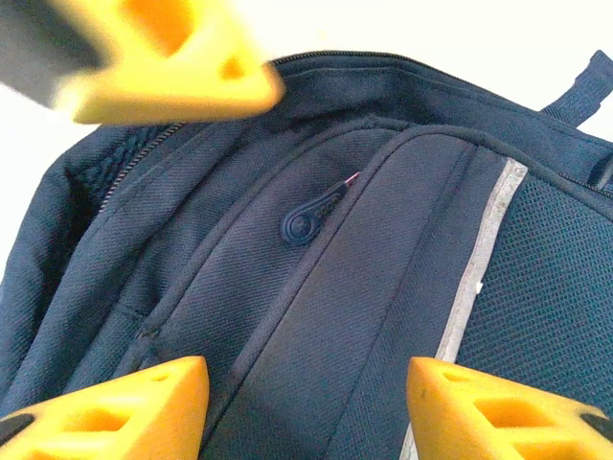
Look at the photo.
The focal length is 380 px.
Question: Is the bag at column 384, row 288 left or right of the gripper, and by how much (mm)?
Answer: Right 25 mm

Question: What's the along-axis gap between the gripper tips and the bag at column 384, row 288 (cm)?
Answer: 3.5 cm

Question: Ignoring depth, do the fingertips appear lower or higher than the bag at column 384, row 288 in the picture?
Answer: Lower

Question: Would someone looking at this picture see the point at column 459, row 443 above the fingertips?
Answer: No

